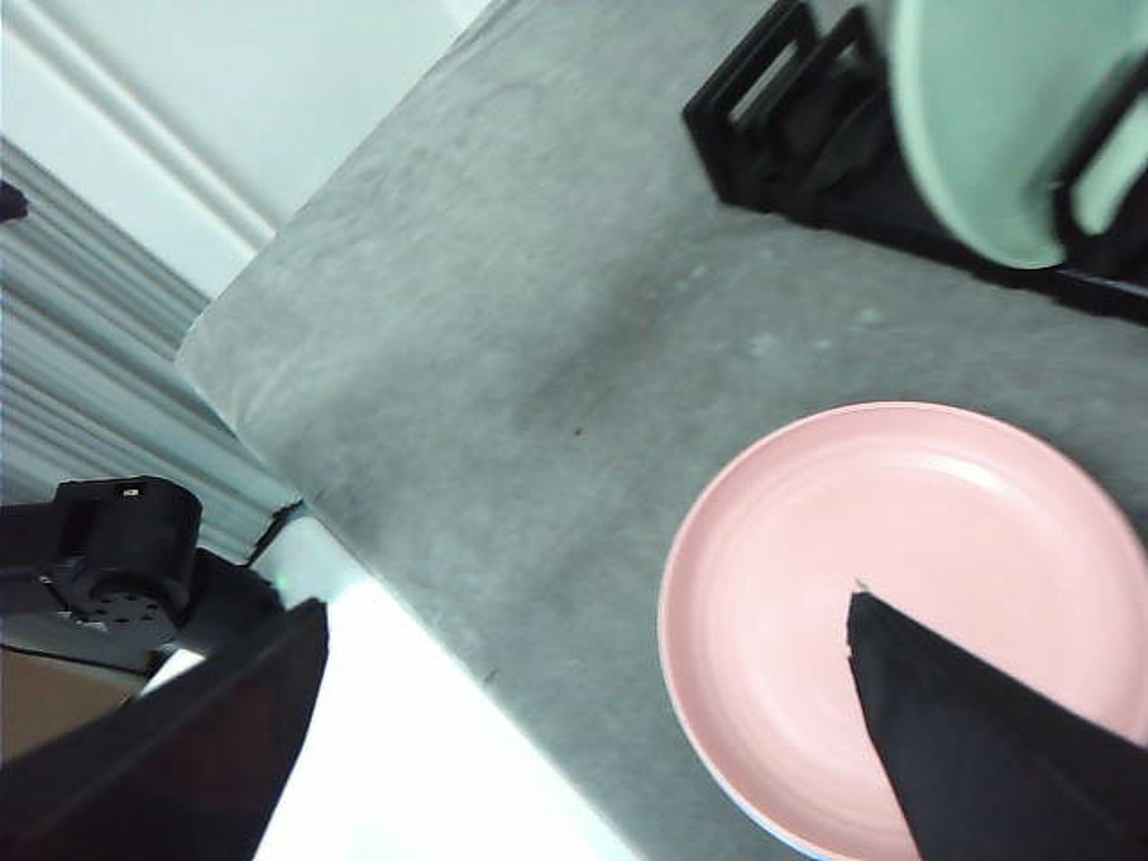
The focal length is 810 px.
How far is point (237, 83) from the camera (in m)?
1.382
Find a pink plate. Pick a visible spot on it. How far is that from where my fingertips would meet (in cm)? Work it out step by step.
Where the fingertips would meet: at (594, 622), depth ≈ 12.3 cm
Pink plate: at (939, 506), depth ≈ 38.2 cm
Forward = object depth - fingertip depth = 38.2 - 12.3 = 25.9 cm
Right of the fingertips ≈ 16.4 cm
Down from the fingertips ≈ 0.7 cm
Straight-line distance = √(forward² + right² + down²) = √(25.9² + 16.4² + 0.7²) = 30.7 cm
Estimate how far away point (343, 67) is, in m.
1.488
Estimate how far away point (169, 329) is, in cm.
146.8
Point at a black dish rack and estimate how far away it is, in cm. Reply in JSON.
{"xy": [791, 121], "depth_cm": 51.0}
